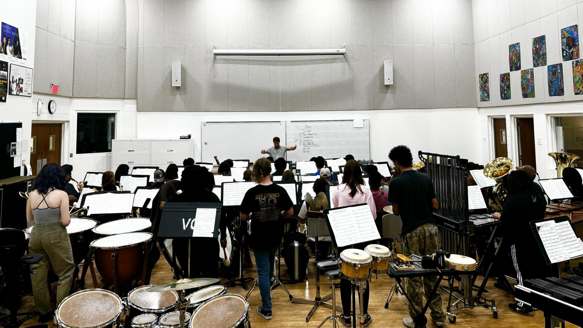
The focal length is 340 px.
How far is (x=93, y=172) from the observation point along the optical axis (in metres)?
6.71

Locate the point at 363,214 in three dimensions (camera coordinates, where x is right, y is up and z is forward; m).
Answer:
(0.67, -0.47, 3.15)

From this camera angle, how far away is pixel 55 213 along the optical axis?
3.46 meters

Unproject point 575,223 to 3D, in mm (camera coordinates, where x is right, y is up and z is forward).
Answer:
(3779, -792, 4477)

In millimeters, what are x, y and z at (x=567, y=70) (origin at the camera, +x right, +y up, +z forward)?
(6354, 2148, 7750)

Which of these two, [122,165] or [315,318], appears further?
[122,165]

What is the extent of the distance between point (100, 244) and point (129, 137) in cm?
873

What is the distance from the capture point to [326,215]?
3.03 metres

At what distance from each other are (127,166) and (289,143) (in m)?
5.34

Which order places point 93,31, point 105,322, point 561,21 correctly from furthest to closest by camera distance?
1. point 93,31
2. point 561,21
3. point 105,322

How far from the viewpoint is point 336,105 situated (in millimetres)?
11445

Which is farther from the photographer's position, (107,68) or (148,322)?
(107,68)

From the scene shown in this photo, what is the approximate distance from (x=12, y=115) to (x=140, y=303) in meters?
6.02

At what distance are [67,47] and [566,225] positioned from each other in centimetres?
1215

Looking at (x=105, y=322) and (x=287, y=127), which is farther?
(x=287, y=127)

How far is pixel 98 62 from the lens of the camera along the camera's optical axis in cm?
1068

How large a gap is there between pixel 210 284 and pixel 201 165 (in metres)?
6.31

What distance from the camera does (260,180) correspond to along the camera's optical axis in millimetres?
3568

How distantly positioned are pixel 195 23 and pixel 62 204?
9.39 metres

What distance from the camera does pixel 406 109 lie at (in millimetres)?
11422

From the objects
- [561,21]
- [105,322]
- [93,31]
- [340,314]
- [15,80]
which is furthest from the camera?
[93,31]

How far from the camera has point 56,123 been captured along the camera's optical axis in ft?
33.5

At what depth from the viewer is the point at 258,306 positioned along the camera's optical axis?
397 cm
